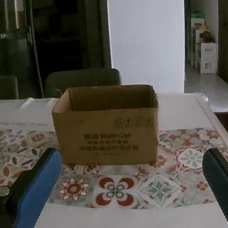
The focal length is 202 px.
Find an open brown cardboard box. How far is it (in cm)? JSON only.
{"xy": [108, 126], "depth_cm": 41.3}
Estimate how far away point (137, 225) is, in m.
0.297
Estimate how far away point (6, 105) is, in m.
0.841
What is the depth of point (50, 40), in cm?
169.0
